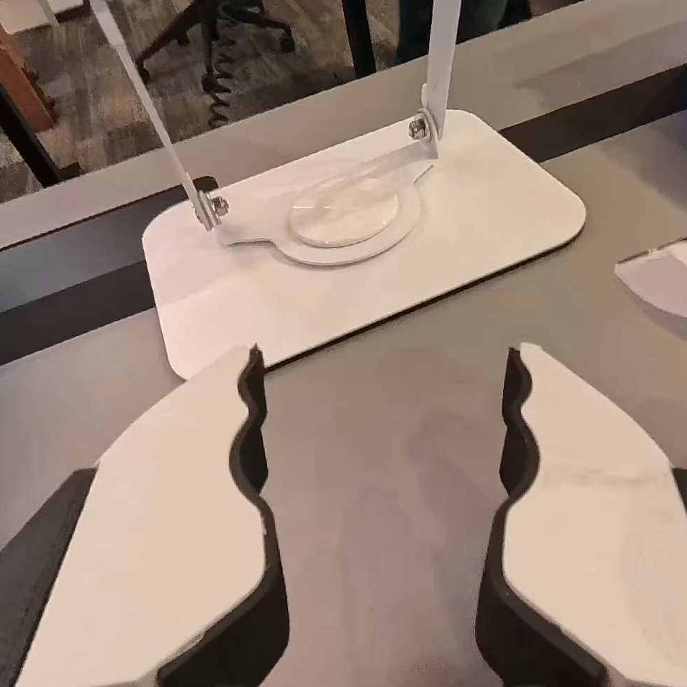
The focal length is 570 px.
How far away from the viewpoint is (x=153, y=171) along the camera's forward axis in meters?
0.433

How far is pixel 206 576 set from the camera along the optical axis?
0.071m

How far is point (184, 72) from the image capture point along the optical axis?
2.573 meters

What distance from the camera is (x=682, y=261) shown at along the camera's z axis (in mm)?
134

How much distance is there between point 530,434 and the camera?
0.306 ft

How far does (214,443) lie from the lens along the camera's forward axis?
9.5 centimetres

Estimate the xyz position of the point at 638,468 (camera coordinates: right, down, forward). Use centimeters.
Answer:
(4.7, 2.1, 8.4)

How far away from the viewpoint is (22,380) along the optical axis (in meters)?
0.305

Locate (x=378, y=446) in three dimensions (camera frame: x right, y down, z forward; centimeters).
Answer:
(1.6, 4.4, 22.7)

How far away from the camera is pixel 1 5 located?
3311mm

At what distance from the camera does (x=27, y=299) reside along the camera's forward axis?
0.354 meters

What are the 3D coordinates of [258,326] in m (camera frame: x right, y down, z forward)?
(-0.040, -0.005, 0.287)
